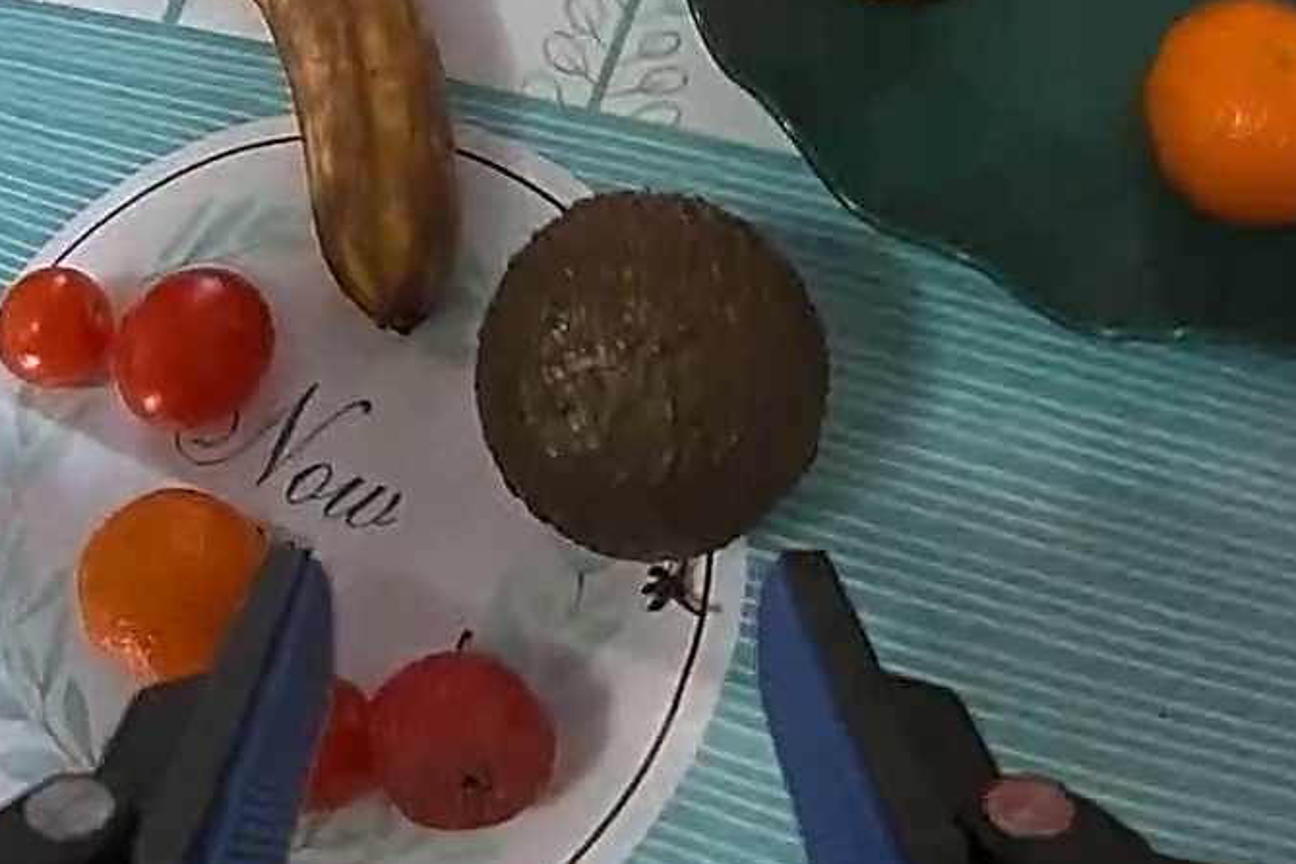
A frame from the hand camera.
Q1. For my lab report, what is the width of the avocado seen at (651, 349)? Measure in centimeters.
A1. Approx. 6.1 centimeters.

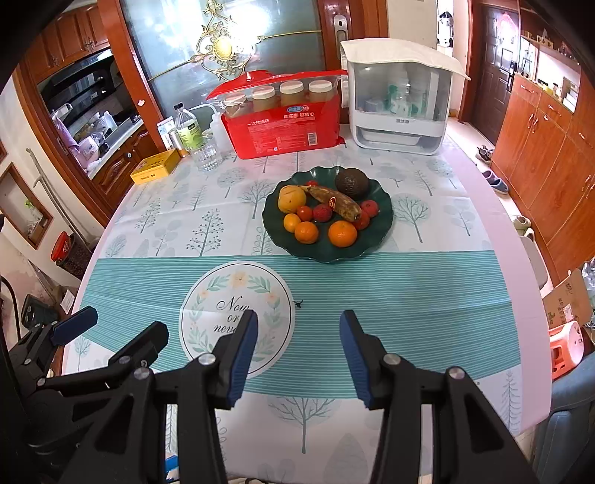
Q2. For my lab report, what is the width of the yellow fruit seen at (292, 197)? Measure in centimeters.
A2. Approx. 5.1 centimeters.

